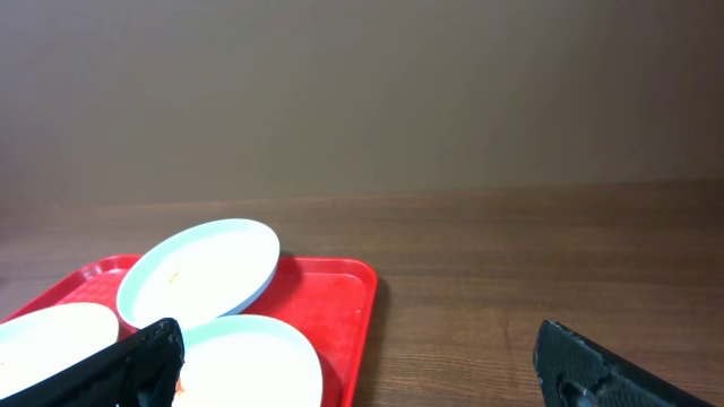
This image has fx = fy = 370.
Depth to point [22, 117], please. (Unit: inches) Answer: 26.1 in.
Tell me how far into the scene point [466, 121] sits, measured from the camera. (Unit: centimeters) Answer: 56.2 cm.
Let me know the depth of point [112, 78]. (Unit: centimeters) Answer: 60.6 cm.
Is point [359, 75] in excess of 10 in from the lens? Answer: Yep.
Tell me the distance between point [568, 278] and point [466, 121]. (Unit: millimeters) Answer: 276 mm.
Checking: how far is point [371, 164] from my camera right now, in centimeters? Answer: 61.5 cm.
